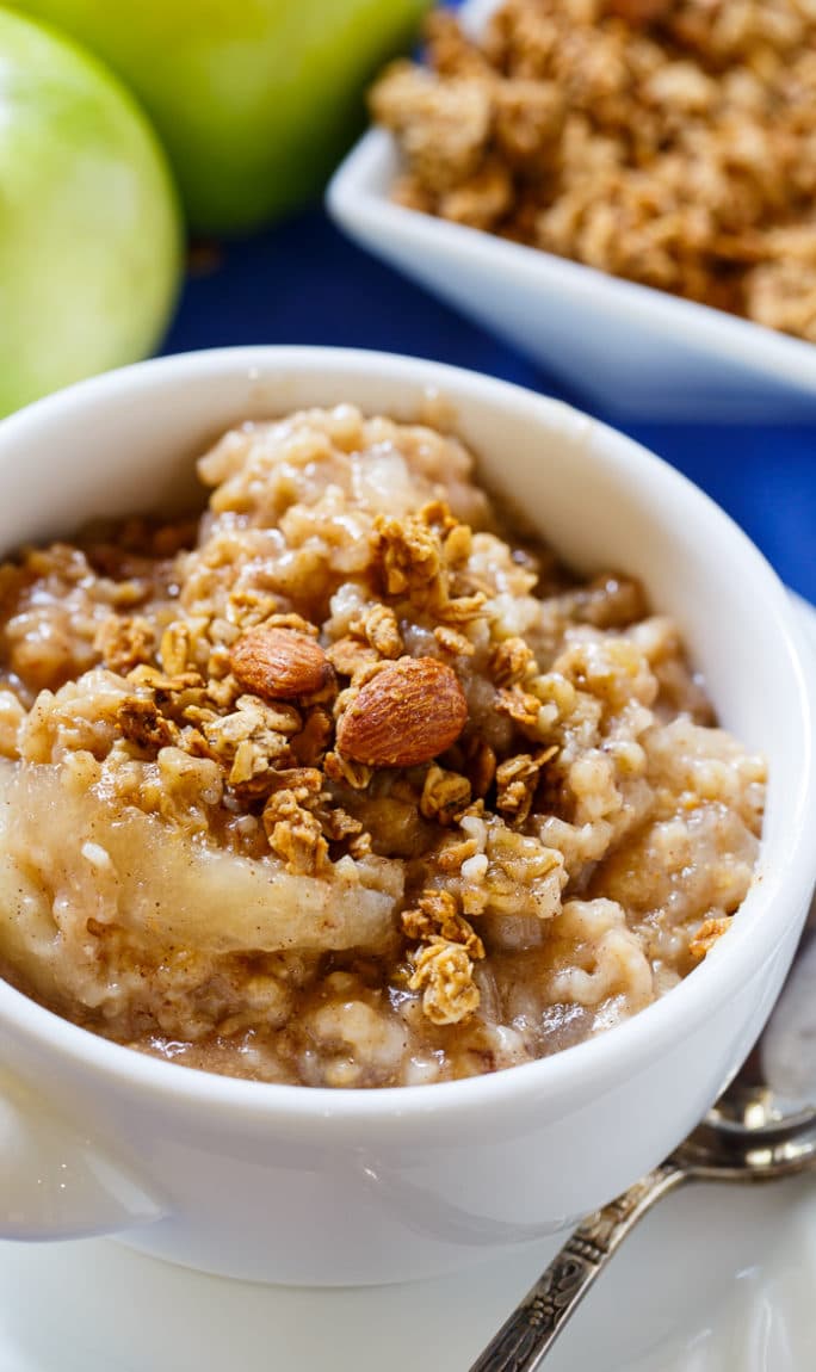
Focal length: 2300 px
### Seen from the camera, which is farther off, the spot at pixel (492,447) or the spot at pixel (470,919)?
The spot at pixel (492,447)

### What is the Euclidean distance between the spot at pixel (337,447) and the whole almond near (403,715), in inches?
Approximately 2.4 inches

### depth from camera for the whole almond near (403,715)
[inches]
Approximately 13.0 inches

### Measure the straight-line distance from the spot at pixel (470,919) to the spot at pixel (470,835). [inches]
Approximately 0.5 inches

